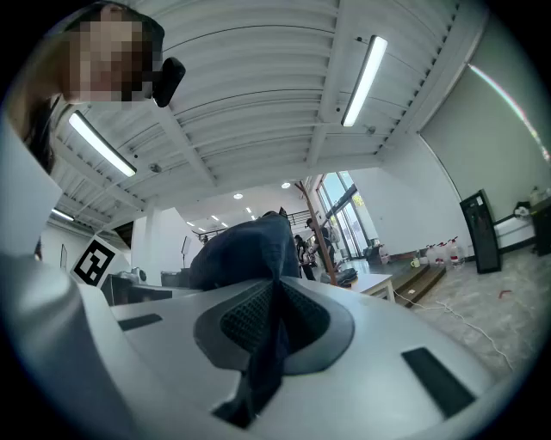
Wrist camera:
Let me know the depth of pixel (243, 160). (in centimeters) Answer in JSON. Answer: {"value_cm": 219.1}
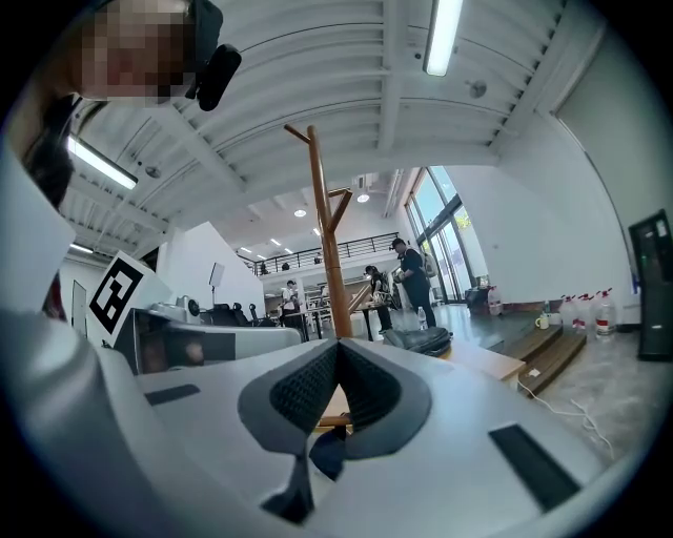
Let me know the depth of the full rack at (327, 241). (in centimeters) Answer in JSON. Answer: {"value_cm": 32.6}
